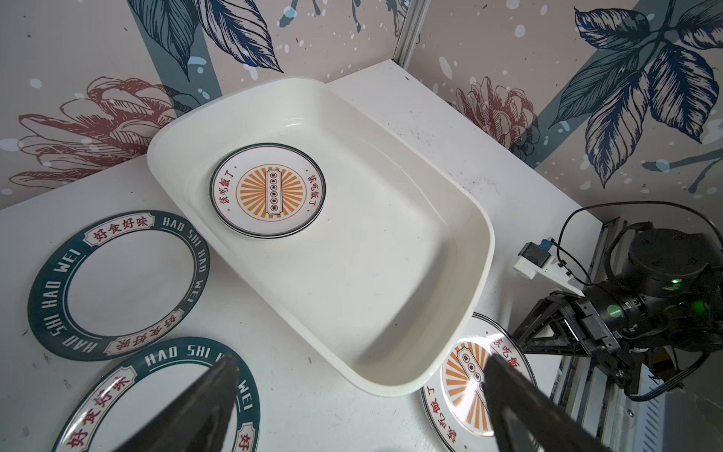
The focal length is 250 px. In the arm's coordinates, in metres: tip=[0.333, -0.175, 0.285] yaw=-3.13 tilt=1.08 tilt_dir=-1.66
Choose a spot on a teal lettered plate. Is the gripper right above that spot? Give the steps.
Teal lettered plate: pixel (119, 284)
Spot straight below the gripper: (314, 397)
Offset right in the image ≈ -0.257 m
Offset up in the image ≈ 0.111 m
Image right, in the arm's axes = (cos(yaw), sin(yaw)) = (cos(-3.13), sin(-3.13)) = (-1.000, -0.012)
Image up, in the arm's axes = (-sin(yaw), cos(yaw)) = (0.012, -1.000)
Move = offset right · image right + offset up · image up = -0.257 · (-1.000, -0.012) + 0.111 · (0.012, -1.000) = (0.258, -0.108) m
Target = tip + move = (0.333, -0.175) + (0.258, -0.108) = (0.591, -0.283) m
Distance to move = √(0.258² + (-0.108)²) = 0.280 m
Lined up (within 0.02 m)? 0.280 ≥ 0.02, so no
